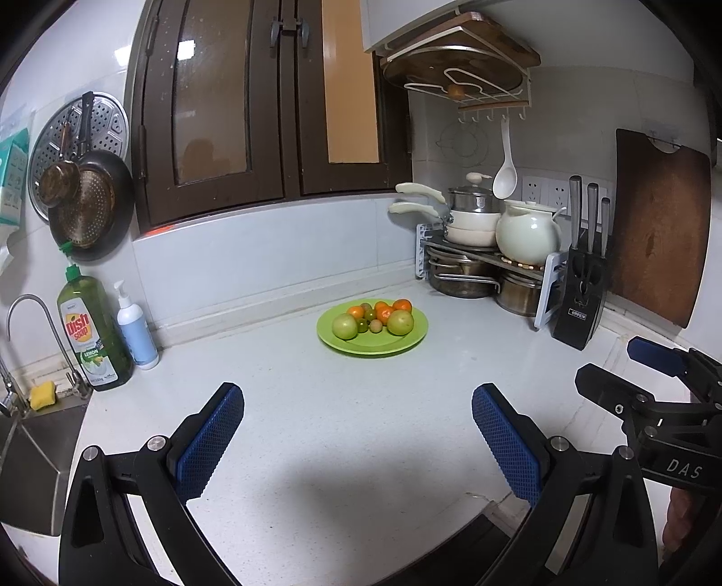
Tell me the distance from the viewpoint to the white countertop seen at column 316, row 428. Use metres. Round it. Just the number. 0.34
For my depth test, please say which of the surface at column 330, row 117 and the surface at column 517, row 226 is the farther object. surface at column 330, row 117
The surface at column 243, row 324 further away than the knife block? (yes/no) yes
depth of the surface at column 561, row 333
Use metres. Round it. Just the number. 0.47
